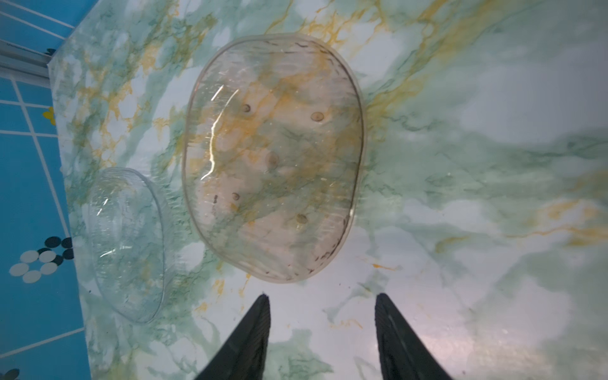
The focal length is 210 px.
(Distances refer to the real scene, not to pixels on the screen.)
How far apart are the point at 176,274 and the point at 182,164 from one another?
10.3 centimetres

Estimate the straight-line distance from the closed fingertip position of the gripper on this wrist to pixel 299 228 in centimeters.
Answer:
5.9

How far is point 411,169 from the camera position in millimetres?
118

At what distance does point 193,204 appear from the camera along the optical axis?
0.20 m

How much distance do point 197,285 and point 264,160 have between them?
0.433 feet

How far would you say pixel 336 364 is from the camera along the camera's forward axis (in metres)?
0.14

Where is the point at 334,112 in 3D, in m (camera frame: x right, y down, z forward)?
(0.012, -0.044, 0.136)

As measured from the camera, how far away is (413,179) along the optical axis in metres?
0.12

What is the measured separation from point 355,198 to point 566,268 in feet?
0.32

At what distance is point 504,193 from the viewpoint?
0.333ft

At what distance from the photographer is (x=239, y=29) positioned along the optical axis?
167 mm

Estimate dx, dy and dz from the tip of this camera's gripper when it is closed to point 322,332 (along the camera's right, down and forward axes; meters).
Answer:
(0.004, 0.042, 0.049)

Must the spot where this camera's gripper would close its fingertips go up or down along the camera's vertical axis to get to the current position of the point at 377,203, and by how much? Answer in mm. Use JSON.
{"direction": "up", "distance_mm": 41}

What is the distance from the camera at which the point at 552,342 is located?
9.6 cm

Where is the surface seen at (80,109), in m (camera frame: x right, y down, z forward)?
(-0.323, -0.097, 0.290)

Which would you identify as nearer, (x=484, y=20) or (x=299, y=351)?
(x=484, y=20)

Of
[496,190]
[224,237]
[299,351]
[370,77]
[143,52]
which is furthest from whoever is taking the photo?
[143,52]

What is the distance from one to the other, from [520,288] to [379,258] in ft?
0.21

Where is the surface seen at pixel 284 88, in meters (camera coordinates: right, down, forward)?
(-0.022, -0.065, 0.151)

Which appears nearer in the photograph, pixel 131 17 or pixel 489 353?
pixel 489 353

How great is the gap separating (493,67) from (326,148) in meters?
0.09

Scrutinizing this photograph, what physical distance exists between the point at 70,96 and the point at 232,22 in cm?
31.1

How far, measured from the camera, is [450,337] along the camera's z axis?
0.11 metres

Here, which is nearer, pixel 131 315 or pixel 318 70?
pixel 318 70

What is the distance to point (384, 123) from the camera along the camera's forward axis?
4.87 inches

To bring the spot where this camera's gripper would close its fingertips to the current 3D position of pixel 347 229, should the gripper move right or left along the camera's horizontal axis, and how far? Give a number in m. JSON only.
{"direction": "right", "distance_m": 0.020}

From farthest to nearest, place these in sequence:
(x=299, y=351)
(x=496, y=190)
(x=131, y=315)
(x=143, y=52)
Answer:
1. (x=131, y=315)
2. (x=143, y=52)
3. (x=299, y=351)
4. (x=496, y=190)
